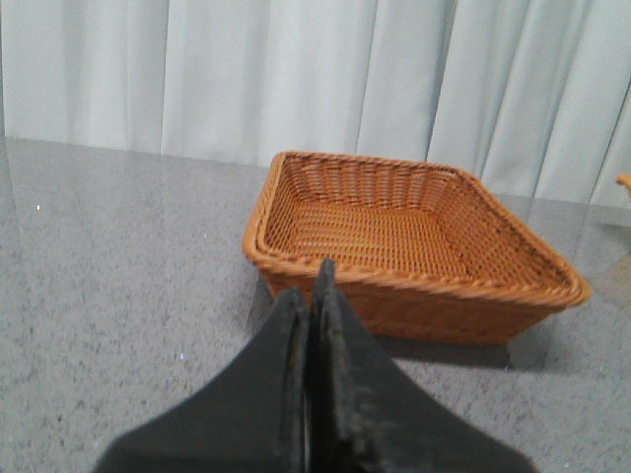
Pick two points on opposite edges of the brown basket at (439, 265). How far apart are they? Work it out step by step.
Real size: about 23.7 cm
Opposite edges: (247, 230), (574, 269)
Apparent size = sqrt((574 - 247)^2 + (269 - 230)^2) = 329 px
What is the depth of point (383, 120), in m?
0.760
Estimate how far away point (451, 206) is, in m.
0.573
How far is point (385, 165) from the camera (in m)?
0.612
